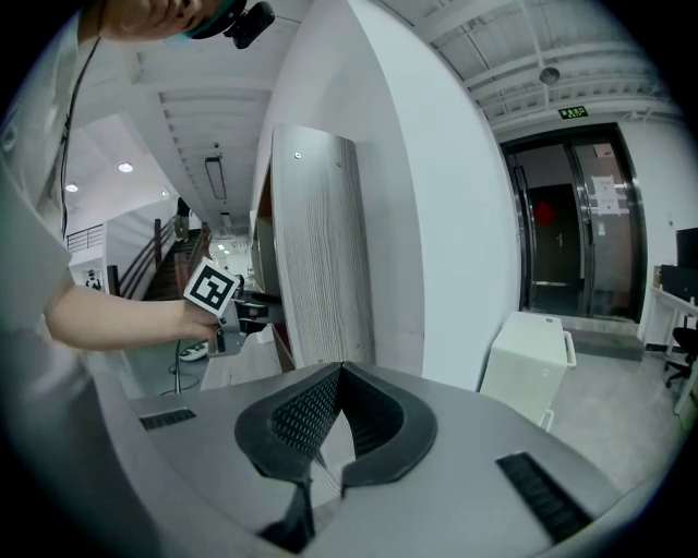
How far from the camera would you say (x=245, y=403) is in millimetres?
55

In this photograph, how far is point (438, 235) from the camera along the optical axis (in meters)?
0.188

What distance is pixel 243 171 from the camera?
221.7cm

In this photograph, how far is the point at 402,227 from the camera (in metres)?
0.187

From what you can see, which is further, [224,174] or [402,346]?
[224,174]

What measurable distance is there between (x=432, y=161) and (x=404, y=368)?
298 millimetres

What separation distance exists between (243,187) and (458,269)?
375.3cm

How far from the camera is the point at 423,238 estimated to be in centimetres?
17.1

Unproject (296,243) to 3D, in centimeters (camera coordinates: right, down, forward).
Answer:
(-6.0, -4.4, 19.1)

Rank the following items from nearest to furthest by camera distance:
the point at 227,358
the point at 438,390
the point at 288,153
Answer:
the point at 438,390 → the point at 288,153 → the point at 227,358

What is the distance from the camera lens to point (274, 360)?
2.261 ft

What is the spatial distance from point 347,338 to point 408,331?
8.7 cm

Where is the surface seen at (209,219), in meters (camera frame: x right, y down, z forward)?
(-3.450, -1.547, 3.322)

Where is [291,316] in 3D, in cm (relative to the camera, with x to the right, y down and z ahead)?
(-6.5, 4.4, 19.1)

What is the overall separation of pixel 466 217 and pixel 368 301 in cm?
22.9

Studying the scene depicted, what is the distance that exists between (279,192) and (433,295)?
22.5cm

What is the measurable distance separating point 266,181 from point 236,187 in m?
3.519

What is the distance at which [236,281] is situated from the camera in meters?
0.224

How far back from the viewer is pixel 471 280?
0.259 metres

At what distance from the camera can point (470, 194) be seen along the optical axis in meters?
0.259

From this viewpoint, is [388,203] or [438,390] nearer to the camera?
[438,390]

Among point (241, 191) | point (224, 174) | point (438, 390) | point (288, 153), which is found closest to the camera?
point (438, 390)

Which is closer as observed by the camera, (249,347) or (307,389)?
(307,389)
